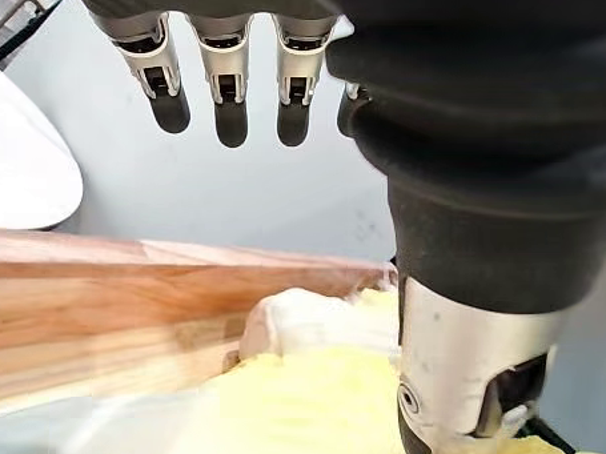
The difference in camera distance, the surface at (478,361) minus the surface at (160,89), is -7.6cm.
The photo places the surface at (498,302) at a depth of 7.3cm.
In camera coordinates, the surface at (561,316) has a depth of 7.6cm.
